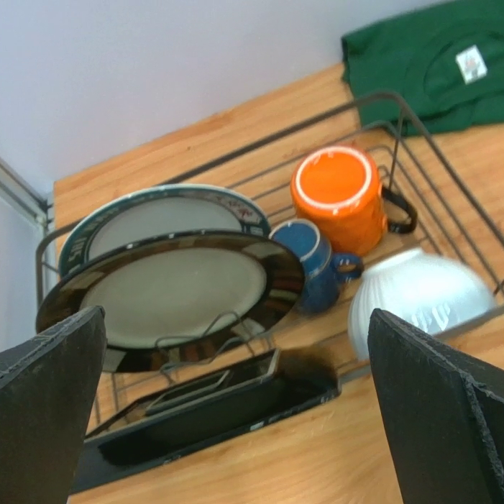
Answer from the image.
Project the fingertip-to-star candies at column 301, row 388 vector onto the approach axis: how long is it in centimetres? I don't see any star candies in this image.
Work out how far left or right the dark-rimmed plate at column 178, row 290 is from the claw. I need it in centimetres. It's 5.1 centimeters left.
